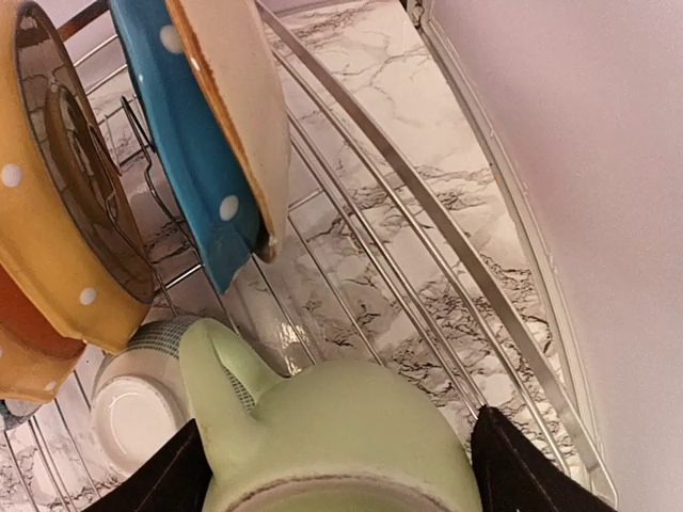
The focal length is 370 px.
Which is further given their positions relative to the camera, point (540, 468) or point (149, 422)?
point (149, 422)

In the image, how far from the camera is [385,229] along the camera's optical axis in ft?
0.77

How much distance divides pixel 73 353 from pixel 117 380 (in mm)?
38

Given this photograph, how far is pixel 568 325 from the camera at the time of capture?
0.25 m

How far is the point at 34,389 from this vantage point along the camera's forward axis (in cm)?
12.2

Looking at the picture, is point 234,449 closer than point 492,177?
Yes

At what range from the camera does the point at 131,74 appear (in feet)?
0.24

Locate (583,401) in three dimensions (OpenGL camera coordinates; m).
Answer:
(0.196, -0.116, -0.227)

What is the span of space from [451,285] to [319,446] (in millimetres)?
173

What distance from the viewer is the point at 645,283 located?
162 millimetres

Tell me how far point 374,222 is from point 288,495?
7.52 inches

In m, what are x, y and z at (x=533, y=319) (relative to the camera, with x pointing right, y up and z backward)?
(0.129, -0.043, -0.212)

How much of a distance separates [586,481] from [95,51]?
564 mm

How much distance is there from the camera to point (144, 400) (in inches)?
5.30

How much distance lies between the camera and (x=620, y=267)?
18.3 cm

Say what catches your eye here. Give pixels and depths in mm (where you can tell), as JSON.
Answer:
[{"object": "yellow plates", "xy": [53, 267], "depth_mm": 92}, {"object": "blue dotted plate", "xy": [181, 128], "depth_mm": 83}, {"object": "dish rack", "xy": [416, 219], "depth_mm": 235}, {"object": "tabletop", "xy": [363, 53], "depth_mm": 279}, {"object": "pale-green mug", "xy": [342, 427]}]

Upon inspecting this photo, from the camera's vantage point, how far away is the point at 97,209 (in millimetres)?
133

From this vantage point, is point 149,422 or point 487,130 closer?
point 149,422
